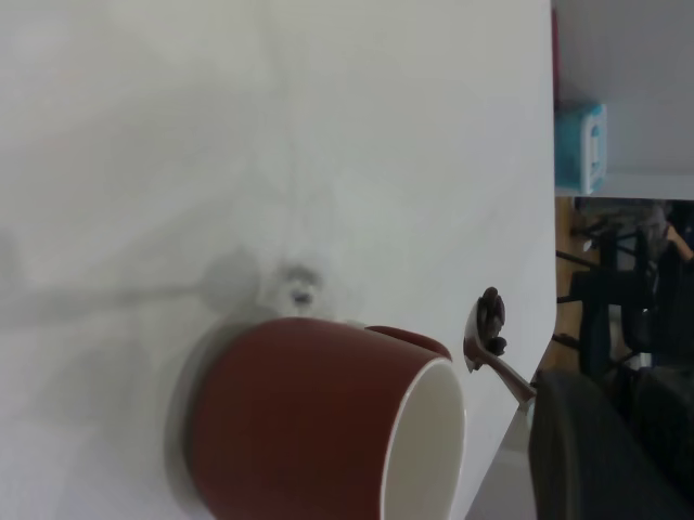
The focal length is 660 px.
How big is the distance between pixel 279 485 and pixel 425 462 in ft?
0.248

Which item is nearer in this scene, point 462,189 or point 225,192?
point 225,192

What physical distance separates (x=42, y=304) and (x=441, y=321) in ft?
1.052

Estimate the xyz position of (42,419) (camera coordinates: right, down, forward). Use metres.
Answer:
(-0.096, 0.047, 0.207)

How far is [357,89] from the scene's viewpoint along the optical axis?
1.138 feet

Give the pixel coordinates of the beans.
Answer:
(493,316)

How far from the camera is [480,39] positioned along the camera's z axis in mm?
491

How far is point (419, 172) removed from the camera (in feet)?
1.383

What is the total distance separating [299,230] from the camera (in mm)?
314

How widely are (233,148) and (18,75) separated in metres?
0.092

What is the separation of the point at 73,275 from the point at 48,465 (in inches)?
2.37

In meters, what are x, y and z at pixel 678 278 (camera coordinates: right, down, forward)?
(1.664, 0.058, 3.448)

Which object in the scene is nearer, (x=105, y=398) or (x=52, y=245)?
(x=52, y=245)

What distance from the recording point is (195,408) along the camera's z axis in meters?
0.261

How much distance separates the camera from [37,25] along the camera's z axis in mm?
192

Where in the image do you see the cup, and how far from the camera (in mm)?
(316,424), 226 mm

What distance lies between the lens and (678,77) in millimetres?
1259

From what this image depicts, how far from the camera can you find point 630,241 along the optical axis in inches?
157.31

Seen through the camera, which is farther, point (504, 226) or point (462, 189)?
point (504, 226)

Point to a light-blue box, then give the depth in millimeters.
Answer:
(580, 146), 1387 millimeters
